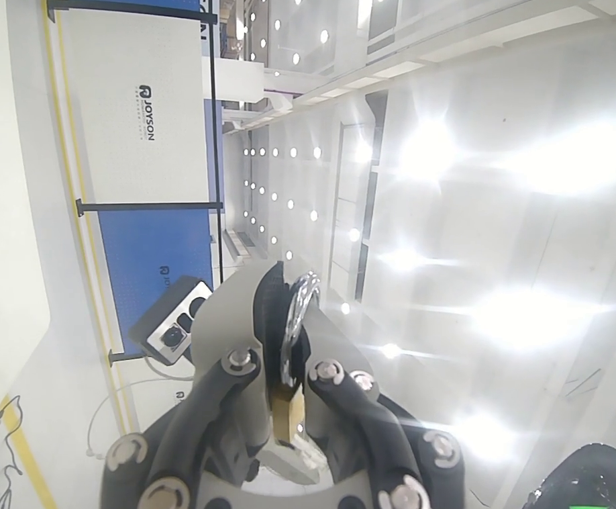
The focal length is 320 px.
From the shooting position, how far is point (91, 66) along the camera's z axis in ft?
7.611

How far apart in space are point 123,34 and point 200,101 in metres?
0.666

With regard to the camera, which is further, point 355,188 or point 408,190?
point 355,188

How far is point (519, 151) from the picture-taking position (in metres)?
4.017

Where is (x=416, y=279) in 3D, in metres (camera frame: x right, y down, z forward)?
(1.639, 0.383, 4.894)

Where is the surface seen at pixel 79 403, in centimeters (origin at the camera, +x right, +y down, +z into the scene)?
(-169.5, 108.8, 215.3)

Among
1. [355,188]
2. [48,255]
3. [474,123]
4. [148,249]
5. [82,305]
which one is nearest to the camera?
[48,255]

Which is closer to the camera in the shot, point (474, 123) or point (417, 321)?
point (474, 123)

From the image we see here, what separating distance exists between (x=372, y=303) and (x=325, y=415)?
561.6 cm

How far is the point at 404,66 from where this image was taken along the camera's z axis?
15.062ft

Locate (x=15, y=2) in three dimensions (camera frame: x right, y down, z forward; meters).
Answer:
(-1.685, -1.469, 1.765)

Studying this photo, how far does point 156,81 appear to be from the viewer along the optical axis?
97.79 inches

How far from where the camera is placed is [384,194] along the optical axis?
17.269 ft

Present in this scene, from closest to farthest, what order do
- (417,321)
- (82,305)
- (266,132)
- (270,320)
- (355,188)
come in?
(270,320), (82,305), (417,321), (355,188), (266,132)

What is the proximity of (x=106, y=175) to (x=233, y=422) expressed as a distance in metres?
3.030

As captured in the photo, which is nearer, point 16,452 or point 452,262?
point 16,452

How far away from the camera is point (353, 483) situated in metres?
0.062

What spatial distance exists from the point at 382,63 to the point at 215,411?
537.2 centimetres

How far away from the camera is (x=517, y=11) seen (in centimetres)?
364.5

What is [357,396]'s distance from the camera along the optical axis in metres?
0.082

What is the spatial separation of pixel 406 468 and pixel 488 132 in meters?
4.971

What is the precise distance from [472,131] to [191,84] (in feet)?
11.480

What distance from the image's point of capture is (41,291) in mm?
495
